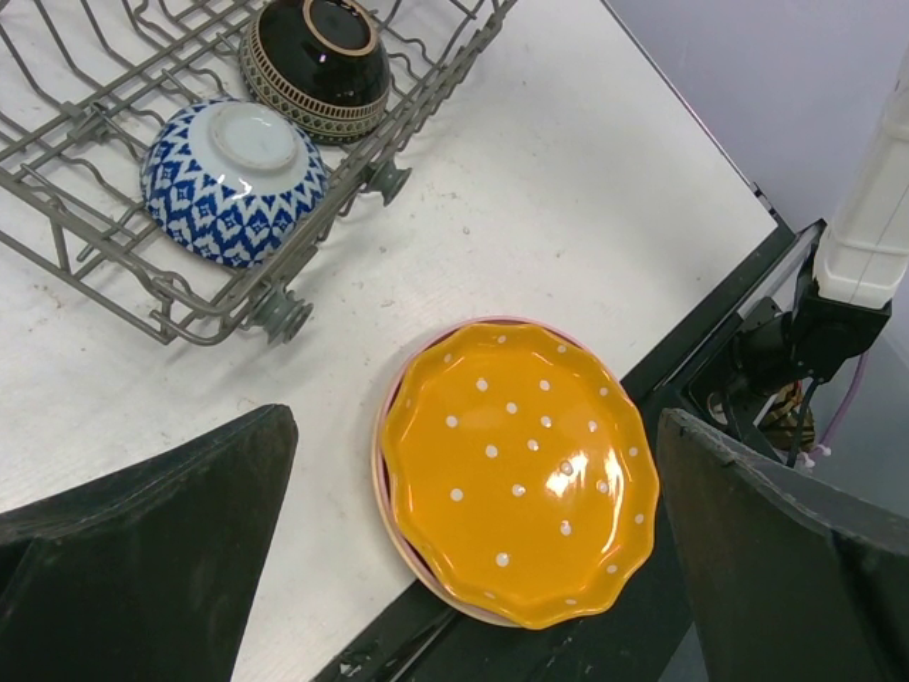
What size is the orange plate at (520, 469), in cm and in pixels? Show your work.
Real size ≈ 19.4 cm
Edge pixels: (471, 321), (554, 624)
Apparent size = √((554 - 471)² + (624 - 321)²) = 314 px
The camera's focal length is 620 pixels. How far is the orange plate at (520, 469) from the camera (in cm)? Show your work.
Distance from the camera = focal length · real size / apparent size = 620 · 19.4 / 314 = 38.3 cm
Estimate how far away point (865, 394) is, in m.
0.69
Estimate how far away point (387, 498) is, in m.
0.35
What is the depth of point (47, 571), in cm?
6.8
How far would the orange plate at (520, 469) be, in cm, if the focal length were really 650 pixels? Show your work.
Distance from the camera = focal length · real size / apparent size = 650 · 19.4 / 314 = 40.2 cm
